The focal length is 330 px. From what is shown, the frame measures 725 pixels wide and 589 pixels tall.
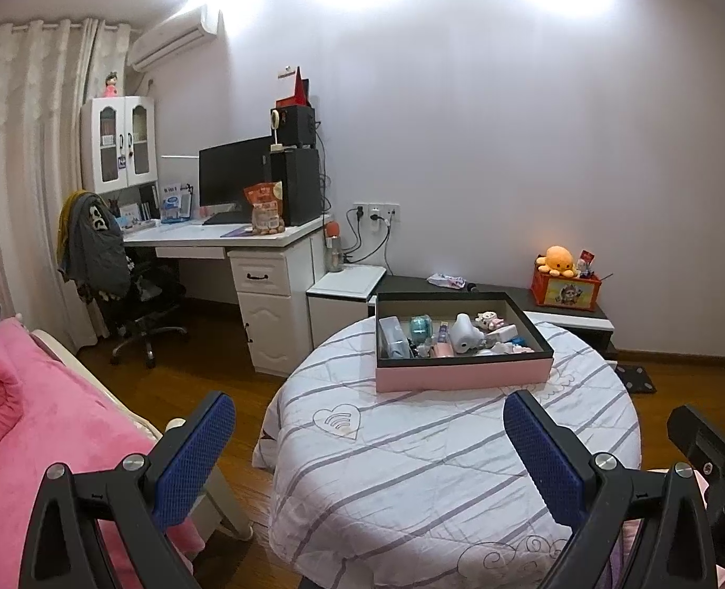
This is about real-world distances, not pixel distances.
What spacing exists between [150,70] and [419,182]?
7.532 feet

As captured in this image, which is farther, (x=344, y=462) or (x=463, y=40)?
(x=463, y=40)

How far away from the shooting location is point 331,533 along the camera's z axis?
0.285 metres

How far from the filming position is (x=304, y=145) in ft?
4.689

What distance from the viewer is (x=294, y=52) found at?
143.2 centimetres

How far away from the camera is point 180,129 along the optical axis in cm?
181.8

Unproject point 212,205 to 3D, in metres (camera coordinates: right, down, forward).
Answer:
(-0.972, -0.577, 1.896)

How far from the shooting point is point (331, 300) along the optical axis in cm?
151.1

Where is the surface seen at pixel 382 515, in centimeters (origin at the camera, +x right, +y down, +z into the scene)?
(2.0, 22.6, 27.7)

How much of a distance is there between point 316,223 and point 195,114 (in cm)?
127.0

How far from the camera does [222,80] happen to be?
1599 millimetres

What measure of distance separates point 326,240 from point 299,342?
549mm

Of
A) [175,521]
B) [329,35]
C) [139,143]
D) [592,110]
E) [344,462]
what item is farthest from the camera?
[139,143]

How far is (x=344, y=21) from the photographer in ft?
4.246

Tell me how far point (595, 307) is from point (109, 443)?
1902 mm

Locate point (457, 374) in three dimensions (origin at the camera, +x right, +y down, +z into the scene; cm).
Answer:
(13.8, 11.6, 44.9)

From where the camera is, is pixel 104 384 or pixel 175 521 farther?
pixel 104 384

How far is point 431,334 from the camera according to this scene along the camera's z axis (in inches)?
21.97

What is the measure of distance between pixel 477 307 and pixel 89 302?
2.397 m

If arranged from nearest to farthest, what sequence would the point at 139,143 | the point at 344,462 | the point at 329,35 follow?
1. the point at 344,462
2. the point at 329,35
3. the point at 139,143

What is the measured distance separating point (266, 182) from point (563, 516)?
156.5cm

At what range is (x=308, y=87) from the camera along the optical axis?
1.394m
